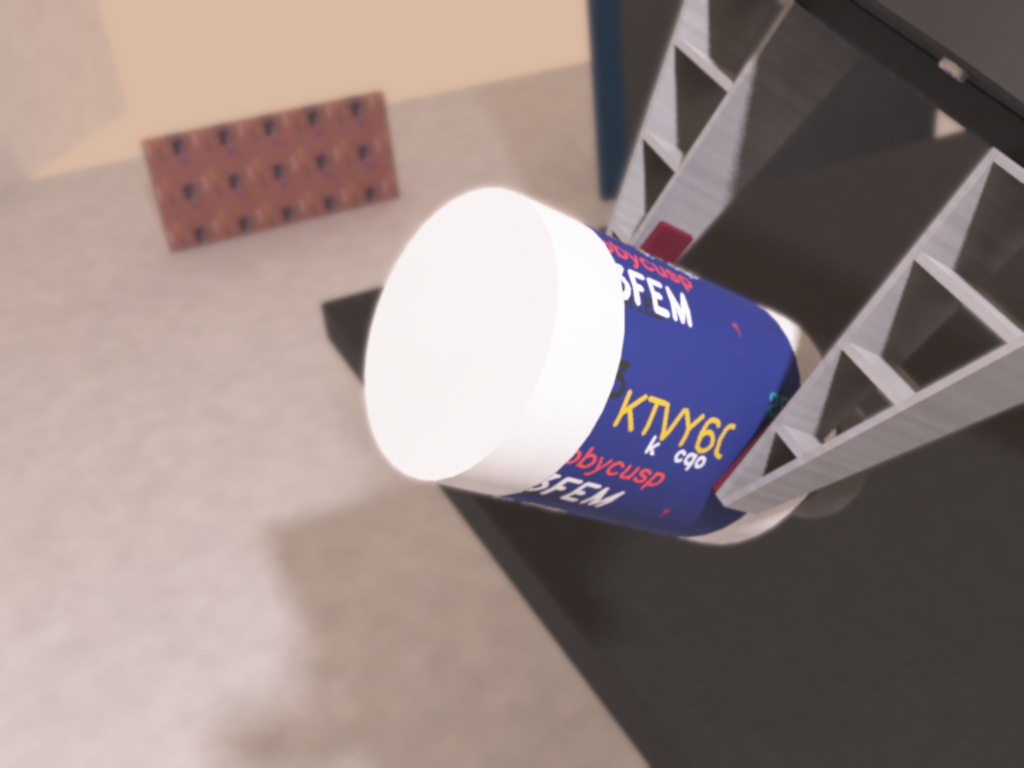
Prompt: The spot at (307, 613): how much farther than the spot at (495, 405)? Reply in plain English.
Response: From the camera, the spot at (307, 613) is more distant than the spot at (495, 405) by 160.1 centimetres.

Prompt: Find the distance between the spot at (767, 19) and the bottle located at (579, 373). Reply in plain English.
Response: The spot at (767, 19) and the bottle located at (579, 373) are 159.3 centimetres apart.

Prompt: Identify whichever of the spot at (866, 503) and the spot at (767, 19) lies farther from the camera. Reply in plain English.
Response: Of the spot at (866, 503) and the spot at (767, 19), the more distant from the viewpoint is the spot at (767, 19).

Prompt: How far is the bottle located at (579, 373) from me, looking through this camera? Reply in plain English.
Response: The image puts the bottle located at (579, 373) at a depth of 17.3 centimetres.

Prompt: How far does the spot at (495, 405) sit from the spot at (866, 503)? Reply in plain English.
Response: Taking depth into account, the spot at (866, 503) and the spot at (495, 405) are 35.8 centimetres apart.

